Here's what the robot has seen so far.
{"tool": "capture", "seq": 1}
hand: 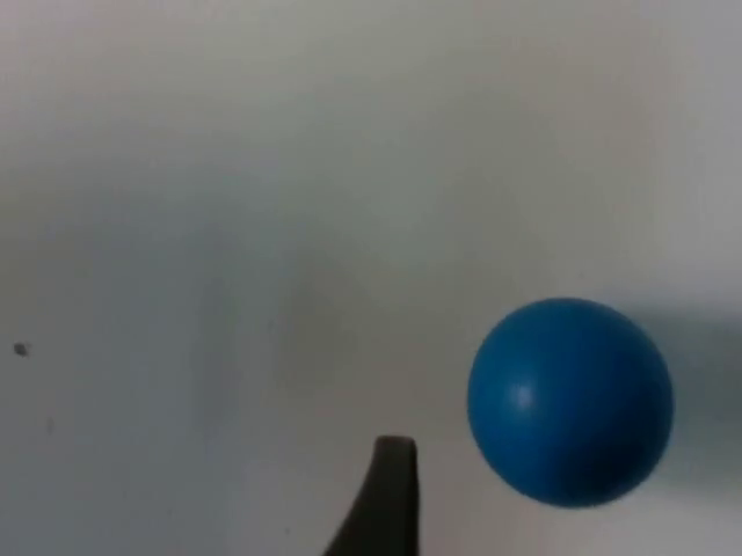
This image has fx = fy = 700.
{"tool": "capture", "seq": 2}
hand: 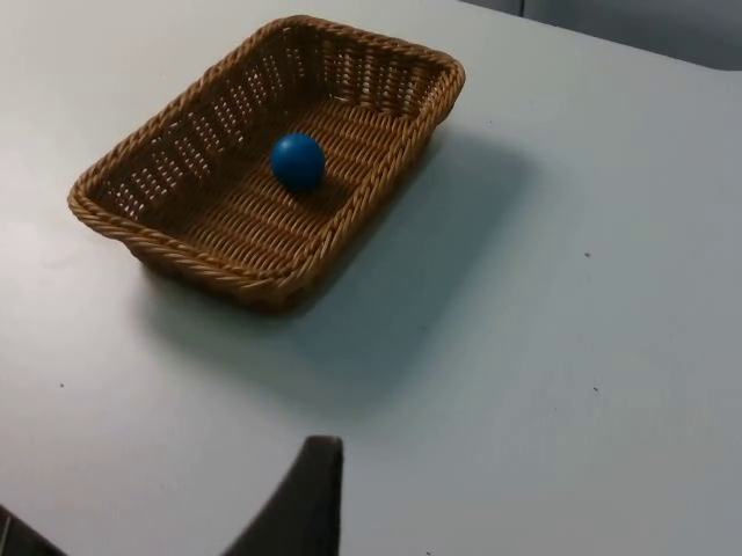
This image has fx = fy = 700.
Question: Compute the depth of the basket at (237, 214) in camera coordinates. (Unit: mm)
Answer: About 561 mm

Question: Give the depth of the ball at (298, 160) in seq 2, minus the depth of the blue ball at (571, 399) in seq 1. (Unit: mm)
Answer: 403 mm

